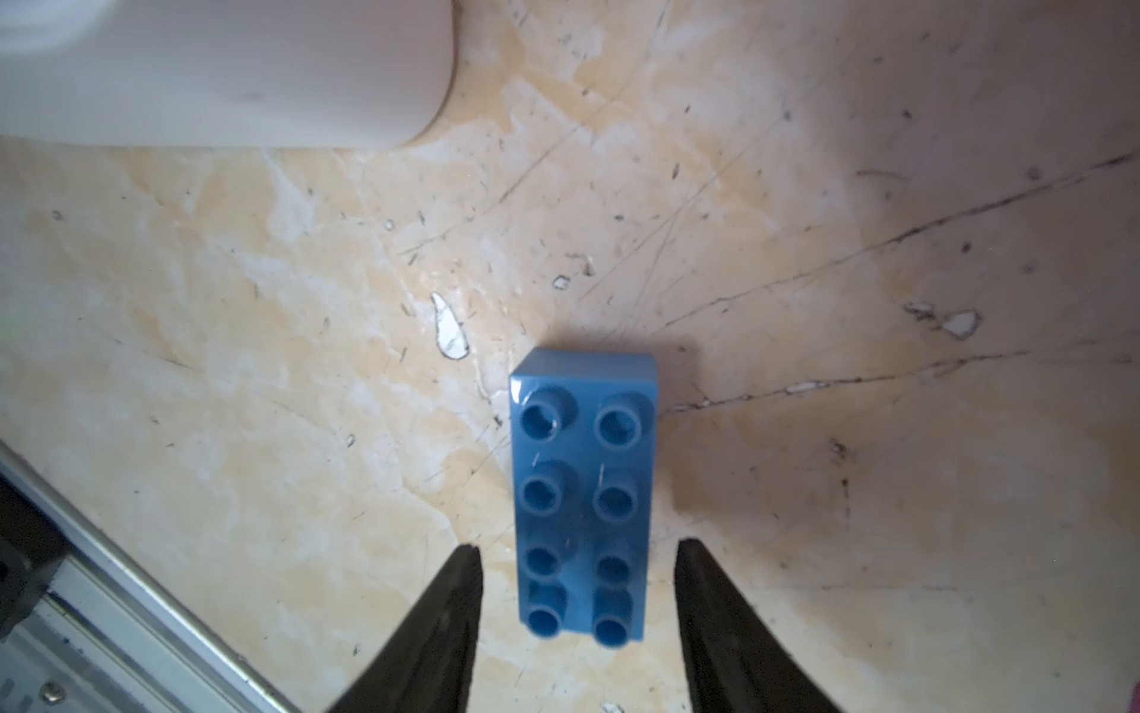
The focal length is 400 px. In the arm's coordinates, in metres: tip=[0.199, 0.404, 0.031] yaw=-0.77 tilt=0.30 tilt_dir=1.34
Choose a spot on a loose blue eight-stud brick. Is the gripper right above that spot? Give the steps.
Loose blue eight-stud brick: pixel (582, 495)
Where the gripper would land: (574, 579)
Gap right in the picture: about 0.002 m
Gap up in the picture: about 0.021 m
Picture right, in the arm's axes = (cos(yaw), sin(yaw)) = (cos(-0.77), sin(-0.77)) = (0.718, -0.696)
Picture up, in the arm's axes = (-sin(yaw), cos(yaw)) = (0.696, 0.718)
Move = gap right * picture right + gap up * picture up = 0.002 * (0.718, -0.696) + 0.021 * (0.696, 0.718) = (0.016, 0.014) m
Target = tip + move = (0.199, 0.404) + (0.016, 0.014) = (0.215, 0.418) m
Length of the move = sqrt(0.016^2 + 0.014^2) = 0.021 m
Lined up (within 0.02 m)? 0.021 >= 0.02, so no
